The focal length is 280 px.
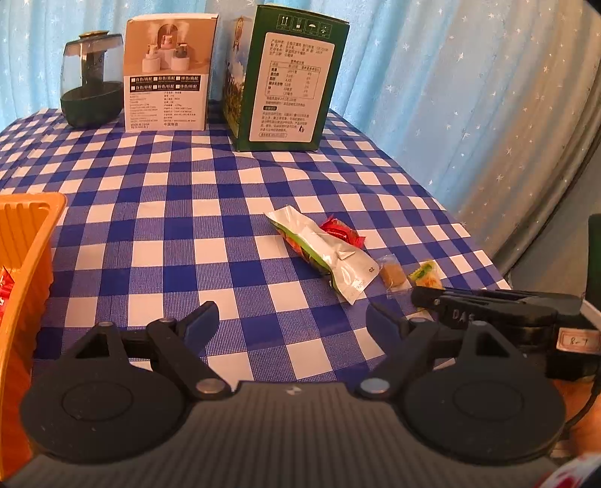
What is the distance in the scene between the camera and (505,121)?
0.681 metres

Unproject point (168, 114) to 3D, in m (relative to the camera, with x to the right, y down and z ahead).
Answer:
(-0.188, -0.186, 0.366)

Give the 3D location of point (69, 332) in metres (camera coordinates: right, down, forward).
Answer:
(-0.162, 0.070, 0.147)

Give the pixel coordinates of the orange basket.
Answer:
[26, 263]

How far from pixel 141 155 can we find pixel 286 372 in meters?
0.312

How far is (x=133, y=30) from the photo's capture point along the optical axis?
0.260 metres

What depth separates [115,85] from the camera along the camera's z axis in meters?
0.353

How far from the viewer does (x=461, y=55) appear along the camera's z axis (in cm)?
52.2

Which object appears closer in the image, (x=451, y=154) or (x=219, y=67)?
(x=219, y=67)

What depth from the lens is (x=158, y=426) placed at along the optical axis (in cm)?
4.3

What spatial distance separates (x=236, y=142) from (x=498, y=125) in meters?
0.868

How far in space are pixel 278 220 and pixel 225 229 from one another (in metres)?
0.051

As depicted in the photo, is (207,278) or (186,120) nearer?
(207,278)

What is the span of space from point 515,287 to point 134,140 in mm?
1340

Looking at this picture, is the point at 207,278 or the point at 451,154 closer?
the point at 207,278

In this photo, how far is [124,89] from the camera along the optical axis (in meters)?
0.317

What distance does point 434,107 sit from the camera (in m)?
0.642

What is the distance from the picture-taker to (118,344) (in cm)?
7.1
